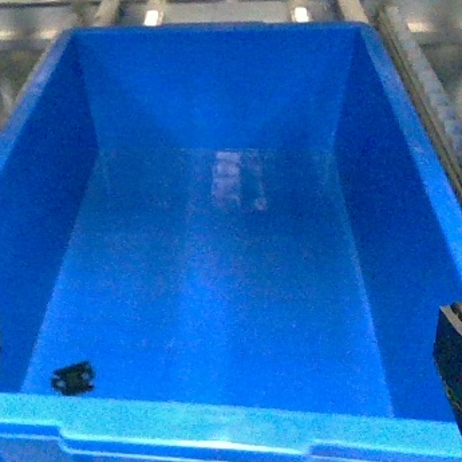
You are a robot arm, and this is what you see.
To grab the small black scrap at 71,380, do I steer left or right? Left.
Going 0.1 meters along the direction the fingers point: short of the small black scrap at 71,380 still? Yes.
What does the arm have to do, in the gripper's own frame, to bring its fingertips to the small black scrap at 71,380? 0.093 meters left, then 0.296 meters down, then 0.245 meters forward.
